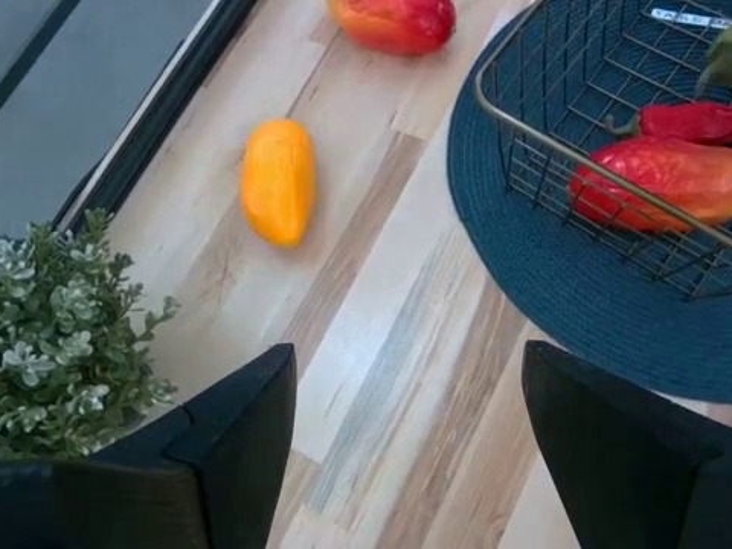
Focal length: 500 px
What depth would a depth sensor at the camera report for the spot at (266, 308)? [cm] Leave out the unit.
40
Please report the distance between the lens and the spot at (375, 211). [cm] Leave out the unit.
41
The spot at (687, 153) closer than the spot at (246, 478)?
nope
What is the distance between the camera and the spot at (667, 327)? [cm] Leave out the unit.
35
